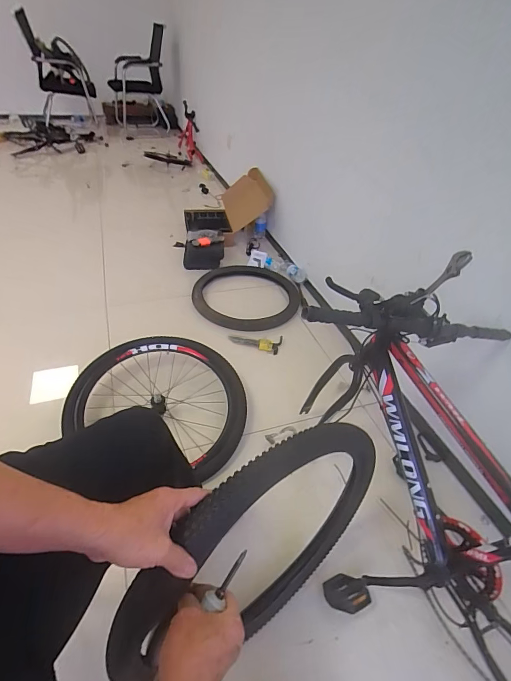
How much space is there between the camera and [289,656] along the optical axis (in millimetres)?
764

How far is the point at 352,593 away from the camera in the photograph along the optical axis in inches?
30.40

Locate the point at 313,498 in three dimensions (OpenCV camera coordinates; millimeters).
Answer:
(160, 436, 1005)

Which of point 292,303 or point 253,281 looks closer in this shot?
point 292,303

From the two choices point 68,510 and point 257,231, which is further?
point 257,231

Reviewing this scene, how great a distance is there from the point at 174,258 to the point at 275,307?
77.5 cm

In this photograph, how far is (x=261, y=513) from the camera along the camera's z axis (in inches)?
39.80

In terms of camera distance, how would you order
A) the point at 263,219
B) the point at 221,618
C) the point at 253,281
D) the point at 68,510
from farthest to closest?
the point at 263,219
the point at 253,281
the point at 221,618
the point at 68,510

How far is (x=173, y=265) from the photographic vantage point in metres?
2.009

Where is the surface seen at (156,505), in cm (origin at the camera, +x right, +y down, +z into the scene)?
(-11.3, 18.8, 41.6)

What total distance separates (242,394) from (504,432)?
712mm

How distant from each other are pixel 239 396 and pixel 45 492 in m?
0.823

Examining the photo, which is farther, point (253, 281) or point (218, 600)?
point (253, 281)

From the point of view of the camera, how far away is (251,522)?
1001 millimetres

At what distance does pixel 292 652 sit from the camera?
76.7 cm

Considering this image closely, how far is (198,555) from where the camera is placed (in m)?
0.442

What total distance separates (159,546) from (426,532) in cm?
61.5

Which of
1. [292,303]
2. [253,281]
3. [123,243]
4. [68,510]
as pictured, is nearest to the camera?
[68,510]

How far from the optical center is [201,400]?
1.146 meters

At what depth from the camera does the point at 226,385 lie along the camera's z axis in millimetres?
1187

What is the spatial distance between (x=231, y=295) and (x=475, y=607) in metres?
1.329

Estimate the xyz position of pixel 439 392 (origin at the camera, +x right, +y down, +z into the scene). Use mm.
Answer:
(369, 105, 735)

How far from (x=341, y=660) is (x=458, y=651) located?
0.239 m
